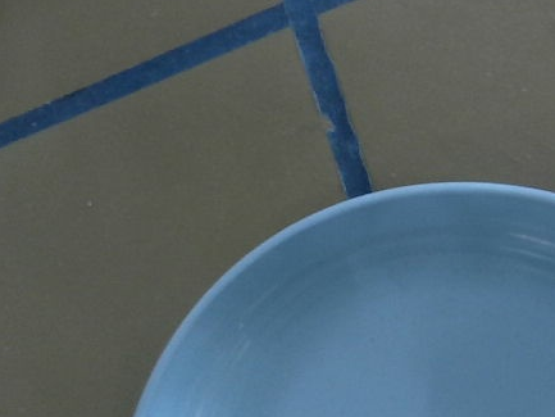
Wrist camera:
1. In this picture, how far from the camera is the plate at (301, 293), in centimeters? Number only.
18.7
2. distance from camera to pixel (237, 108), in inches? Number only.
8.5
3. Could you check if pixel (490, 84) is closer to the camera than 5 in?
No.
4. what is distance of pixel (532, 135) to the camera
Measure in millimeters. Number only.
183
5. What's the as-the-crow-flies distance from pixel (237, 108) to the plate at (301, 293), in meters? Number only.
0.072
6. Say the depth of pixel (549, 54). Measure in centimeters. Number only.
18.4
